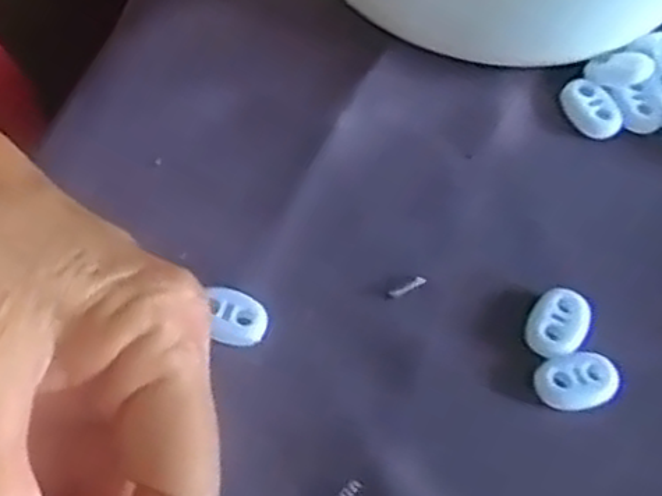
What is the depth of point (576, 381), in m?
0.264
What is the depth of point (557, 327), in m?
0.273
